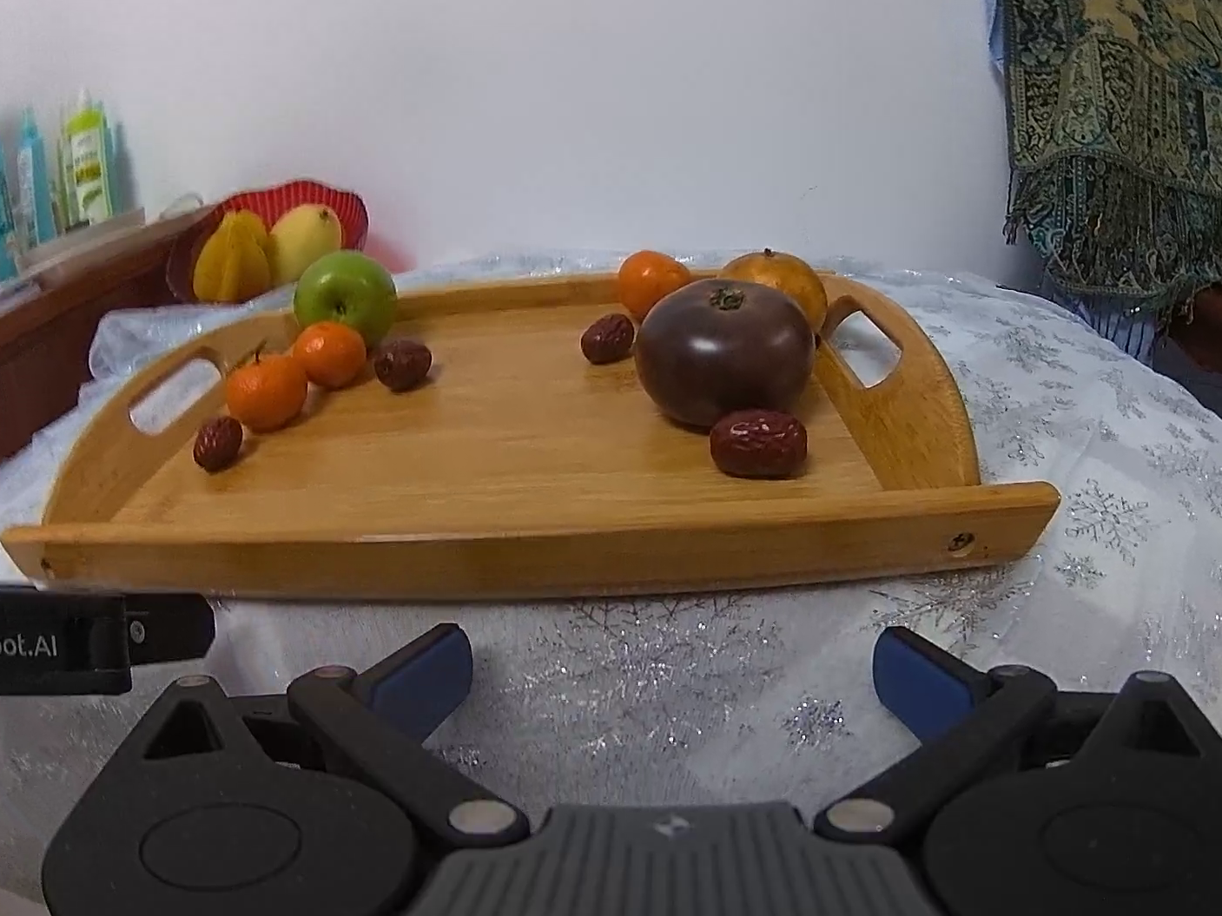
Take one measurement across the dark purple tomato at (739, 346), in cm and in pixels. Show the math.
Actual size ≈ 6.4 cm
Edge pixels: (637, 370), (811, 330)
Size in pixels = sqrt((811 - 637)^2 + (370 - 330)^2) = 179 px
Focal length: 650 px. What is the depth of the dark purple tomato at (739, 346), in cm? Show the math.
Depth = focal length * actual size / size in pixels = 650 * 6.4 / 179 = 23.2 cm
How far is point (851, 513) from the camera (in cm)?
15.9
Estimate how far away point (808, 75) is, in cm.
58.0
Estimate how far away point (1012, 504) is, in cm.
16.1
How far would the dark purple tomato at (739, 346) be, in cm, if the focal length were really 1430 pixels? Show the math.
Depth = focal length * actual size / size in pixels = 1430 * 6.4 / 179 = 51.1 cm
